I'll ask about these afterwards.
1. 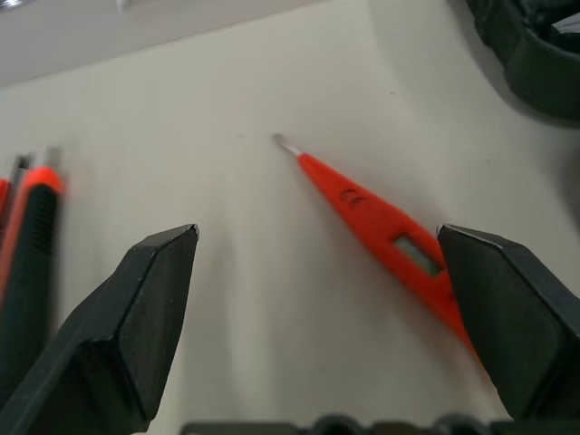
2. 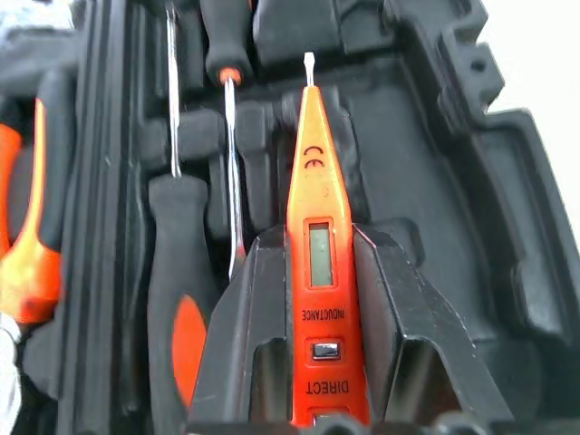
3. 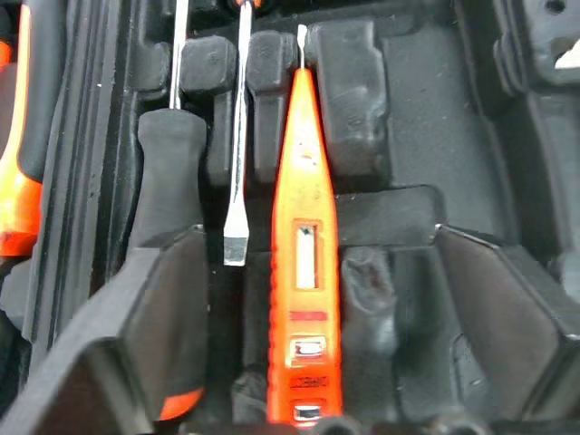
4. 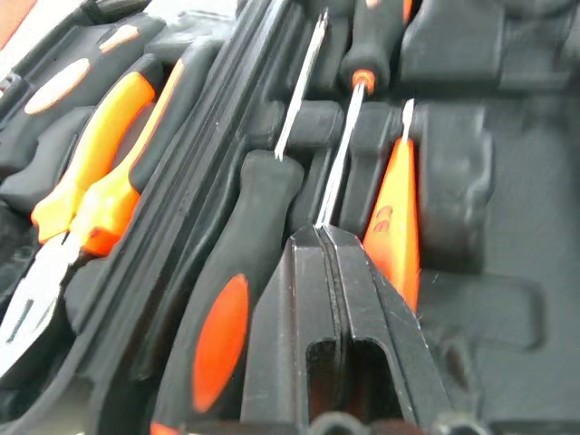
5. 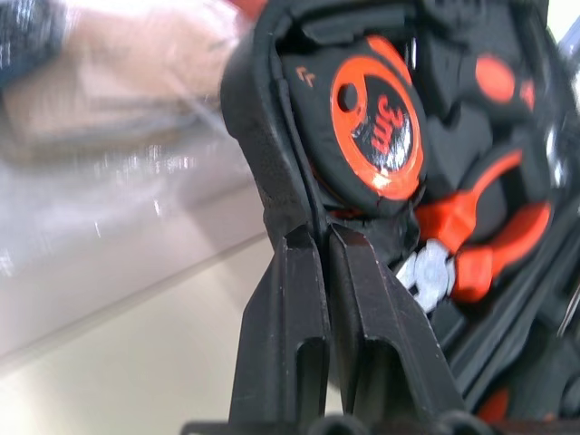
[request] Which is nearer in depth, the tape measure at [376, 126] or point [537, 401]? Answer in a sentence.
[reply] That would be the tape measure at [376, 126].
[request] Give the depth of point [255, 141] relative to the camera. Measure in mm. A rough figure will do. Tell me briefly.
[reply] Looks like 96mm.
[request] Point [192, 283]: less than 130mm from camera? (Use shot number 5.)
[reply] no
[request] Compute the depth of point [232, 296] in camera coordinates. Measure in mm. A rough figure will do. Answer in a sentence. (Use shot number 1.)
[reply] I'd estimate 124mm.
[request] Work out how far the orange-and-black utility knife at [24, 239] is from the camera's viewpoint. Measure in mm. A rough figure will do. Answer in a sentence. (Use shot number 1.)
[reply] It's roughly 144mm from the lens.
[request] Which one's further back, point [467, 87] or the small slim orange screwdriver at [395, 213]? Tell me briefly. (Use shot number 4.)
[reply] Point [467, 87], I'd say.
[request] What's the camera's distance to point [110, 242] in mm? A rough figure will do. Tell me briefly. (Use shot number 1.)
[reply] Estimated at 144mm.
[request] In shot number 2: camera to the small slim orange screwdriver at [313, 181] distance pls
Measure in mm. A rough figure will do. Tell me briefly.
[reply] 94mm.
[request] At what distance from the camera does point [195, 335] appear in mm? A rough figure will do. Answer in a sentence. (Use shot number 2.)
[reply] That's 107mm.
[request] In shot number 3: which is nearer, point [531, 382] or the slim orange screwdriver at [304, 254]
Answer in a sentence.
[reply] The closer one is point [531, 382].
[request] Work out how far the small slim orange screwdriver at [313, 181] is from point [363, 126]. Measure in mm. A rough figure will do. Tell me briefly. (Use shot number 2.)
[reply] roughly 60mm
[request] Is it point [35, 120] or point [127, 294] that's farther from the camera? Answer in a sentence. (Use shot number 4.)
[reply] Point [35, 120] sits farther back.
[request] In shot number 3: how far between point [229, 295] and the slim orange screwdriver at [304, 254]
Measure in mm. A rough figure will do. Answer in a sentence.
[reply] I get 31mm.
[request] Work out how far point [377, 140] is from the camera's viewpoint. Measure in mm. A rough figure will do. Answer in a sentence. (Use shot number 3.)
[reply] Point [377, 140] sits about 103mm away.
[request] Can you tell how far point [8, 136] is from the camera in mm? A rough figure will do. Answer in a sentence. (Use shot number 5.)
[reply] The camera is 202mm from point [8, 136].
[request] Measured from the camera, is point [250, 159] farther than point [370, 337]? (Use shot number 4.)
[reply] yes
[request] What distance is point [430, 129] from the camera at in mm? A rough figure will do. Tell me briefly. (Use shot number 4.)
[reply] 120mm from the camera.
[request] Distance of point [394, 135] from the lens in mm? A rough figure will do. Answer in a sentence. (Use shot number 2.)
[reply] It's 138mm away.
